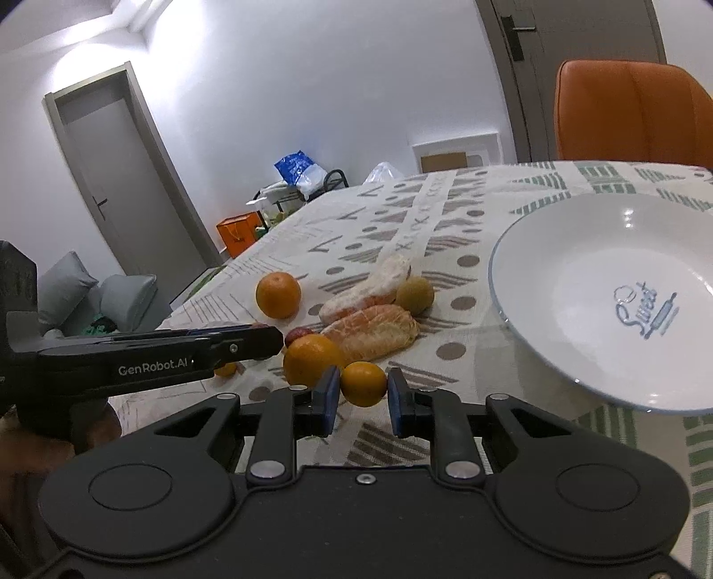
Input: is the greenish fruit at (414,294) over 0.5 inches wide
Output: Yes
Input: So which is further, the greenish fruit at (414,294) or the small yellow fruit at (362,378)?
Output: The greenish fruit, by depth.
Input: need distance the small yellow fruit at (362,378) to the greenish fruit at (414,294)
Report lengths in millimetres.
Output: Straight line: 119 millimetres.
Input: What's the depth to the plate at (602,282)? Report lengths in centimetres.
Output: 19 centimetres.
